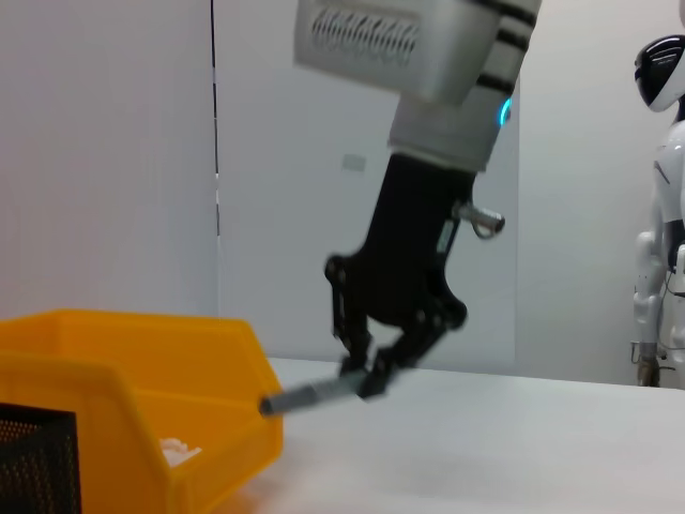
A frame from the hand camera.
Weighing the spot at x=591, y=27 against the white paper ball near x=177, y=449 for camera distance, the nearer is the white paper ball near x=177, y=449.
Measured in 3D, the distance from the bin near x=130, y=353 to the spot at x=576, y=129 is 189 cm.
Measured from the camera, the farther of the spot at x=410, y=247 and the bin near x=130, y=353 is the bin near x=130, y=353.
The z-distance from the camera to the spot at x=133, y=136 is 71 cm.
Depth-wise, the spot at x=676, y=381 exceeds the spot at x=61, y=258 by 160 cm.
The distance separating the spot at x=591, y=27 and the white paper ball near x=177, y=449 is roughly 203 cm.
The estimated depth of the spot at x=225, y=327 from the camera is 48 cm.
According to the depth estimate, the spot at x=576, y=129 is 209 cm from the camera.
